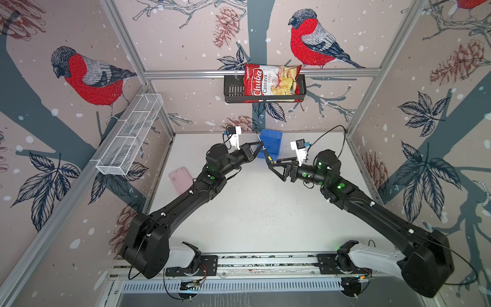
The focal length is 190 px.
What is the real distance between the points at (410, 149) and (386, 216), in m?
0.48
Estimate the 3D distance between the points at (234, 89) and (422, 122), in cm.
81.5
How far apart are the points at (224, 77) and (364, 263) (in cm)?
93.0
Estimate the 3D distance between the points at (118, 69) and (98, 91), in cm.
15.7
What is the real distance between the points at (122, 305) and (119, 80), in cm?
88.8
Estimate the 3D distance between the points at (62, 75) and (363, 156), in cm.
140.5
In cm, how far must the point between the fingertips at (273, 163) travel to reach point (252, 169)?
9.0
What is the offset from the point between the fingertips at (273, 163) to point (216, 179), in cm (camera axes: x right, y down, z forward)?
-20.0, 4.4, -10.5
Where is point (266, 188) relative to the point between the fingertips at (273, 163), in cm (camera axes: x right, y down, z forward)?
-0.7, 15.2, 25.4
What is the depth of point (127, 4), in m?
0.74
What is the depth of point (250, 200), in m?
0.93
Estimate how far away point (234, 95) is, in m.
0.95
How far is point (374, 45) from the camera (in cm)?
86.6
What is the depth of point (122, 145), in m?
0.75
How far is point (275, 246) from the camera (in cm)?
80.5
